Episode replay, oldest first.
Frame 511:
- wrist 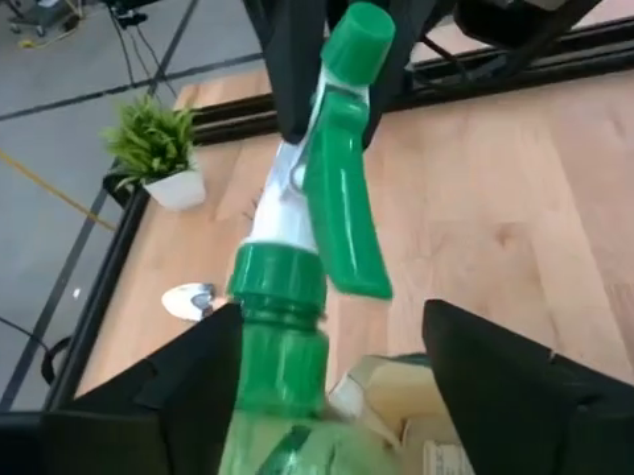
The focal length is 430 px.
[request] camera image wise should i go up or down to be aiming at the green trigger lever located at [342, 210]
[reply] up
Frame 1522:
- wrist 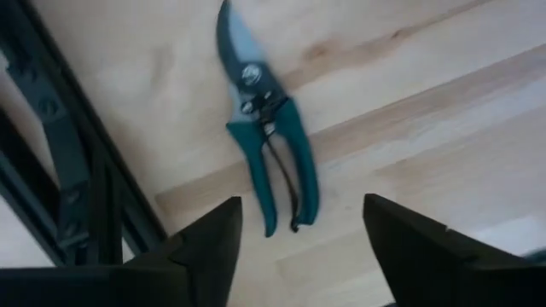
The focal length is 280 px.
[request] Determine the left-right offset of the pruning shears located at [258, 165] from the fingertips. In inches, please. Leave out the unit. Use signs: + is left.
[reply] 0.9
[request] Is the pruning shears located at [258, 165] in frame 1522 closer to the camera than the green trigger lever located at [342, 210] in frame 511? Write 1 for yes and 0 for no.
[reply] 0
